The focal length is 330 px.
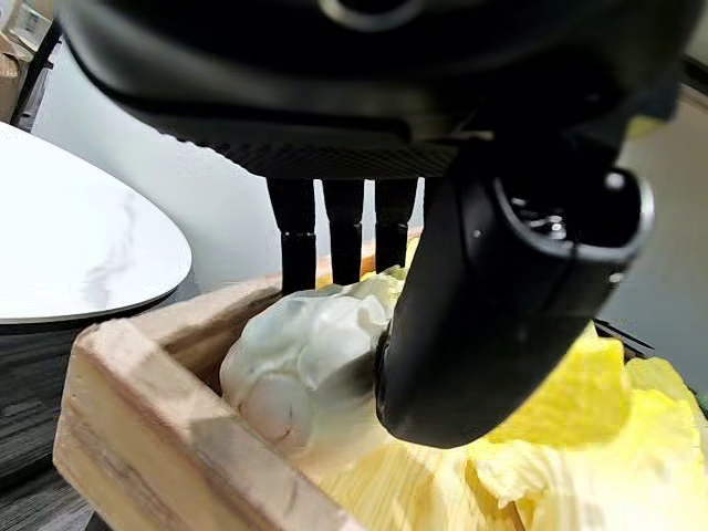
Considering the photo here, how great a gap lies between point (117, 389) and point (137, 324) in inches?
0.88

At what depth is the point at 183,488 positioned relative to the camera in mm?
100

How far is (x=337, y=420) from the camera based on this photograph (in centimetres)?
10.0

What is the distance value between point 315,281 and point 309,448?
0.070 m

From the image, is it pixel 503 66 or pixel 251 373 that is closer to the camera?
pixel 503 66

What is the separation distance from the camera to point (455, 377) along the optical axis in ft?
0.221

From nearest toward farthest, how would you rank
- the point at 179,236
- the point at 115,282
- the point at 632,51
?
the point at 632,51, the point at 115,282, the point at 179,236

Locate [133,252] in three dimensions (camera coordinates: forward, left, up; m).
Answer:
(0.635, 0.445, 0.047)

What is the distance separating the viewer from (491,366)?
0.063 metres

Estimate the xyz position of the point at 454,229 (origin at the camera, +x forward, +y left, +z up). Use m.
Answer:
(0.054, -0.013, 0.008)

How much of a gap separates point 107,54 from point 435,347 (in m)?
0.068

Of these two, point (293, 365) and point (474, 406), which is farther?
point (293, 365)

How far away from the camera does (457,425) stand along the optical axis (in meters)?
0.081

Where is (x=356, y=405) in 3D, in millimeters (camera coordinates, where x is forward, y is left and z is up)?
(100, 4, -38)

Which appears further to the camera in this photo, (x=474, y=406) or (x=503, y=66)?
(x=474, y=406)

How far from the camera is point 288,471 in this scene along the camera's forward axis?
0.096 metres

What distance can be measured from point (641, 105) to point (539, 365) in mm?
44

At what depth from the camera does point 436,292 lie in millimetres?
60

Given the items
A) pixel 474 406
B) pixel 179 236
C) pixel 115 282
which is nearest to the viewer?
pixel 474 406

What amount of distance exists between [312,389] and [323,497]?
0.094 feet

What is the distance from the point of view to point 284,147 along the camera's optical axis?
6.8cm

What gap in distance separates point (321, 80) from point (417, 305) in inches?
1.64

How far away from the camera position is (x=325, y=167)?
0.258 ft
